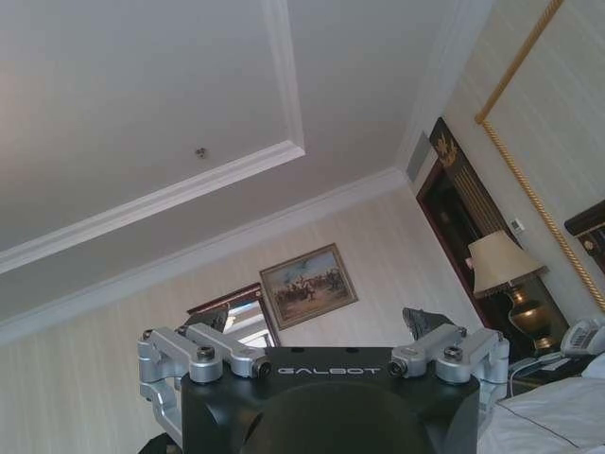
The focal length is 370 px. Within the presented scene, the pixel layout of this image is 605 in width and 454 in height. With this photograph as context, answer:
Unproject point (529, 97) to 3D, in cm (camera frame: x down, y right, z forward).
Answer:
(-66.4, 116.2, 183.0)

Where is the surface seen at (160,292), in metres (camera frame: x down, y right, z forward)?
(0.630, -1.388, 3.735)

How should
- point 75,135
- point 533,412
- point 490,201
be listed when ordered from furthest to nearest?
point 490,201 → point 75,135 → point 533,412

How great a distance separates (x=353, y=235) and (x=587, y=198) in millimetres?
2189

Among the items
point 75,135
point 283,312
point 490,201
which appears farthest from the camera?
point 283,312

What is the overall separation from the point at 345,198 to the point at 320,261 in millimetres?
725

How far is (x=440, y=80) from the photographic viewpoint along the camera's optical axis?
250.5 centimetres

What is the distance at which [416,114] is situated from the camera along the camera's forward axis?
2.99 m

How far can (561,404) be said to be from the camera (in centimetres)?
112.9

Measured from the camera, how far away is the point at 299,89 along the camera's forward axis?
88.53 inches

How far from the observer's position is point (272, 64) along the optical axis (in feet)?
7.02

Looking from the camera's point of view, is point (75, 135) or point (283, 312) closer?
point (75, 135)

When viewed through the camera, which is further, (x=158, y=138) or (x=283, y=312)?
(x=283, y=312)

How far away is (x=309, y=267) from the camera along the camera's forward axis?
12.069ft

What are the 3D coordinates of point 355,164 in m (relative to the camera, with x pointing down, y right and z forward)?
(-0.627, 0.551, 3.499)

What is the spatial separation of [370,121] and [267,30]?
123.5 cm

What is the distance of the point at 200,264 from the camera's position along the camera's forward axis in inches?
149.22

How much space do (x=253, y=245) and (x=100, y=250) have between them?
4.587 ft

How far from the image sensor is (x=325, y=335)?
3472 millimetres

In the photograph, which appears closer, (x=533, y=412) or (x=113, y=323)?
(x=533, y=412)

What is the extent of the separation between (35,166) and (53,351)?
233.4 cm

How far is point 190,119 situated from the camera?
2.30 metres

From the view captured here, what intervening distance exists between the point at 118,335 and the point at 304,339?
1.84 meters
